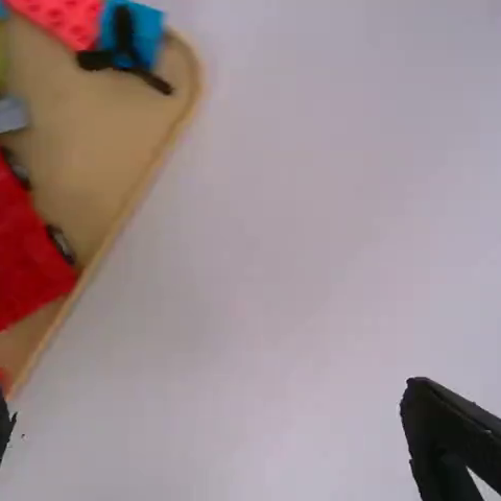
What's the horizontal offset of the blue block located at (x=148, y=20) from the tool tip in this view?
Answer: left 30 mm
Range to the blue block located at (x=148, y=20)?
Answer: 212 mm
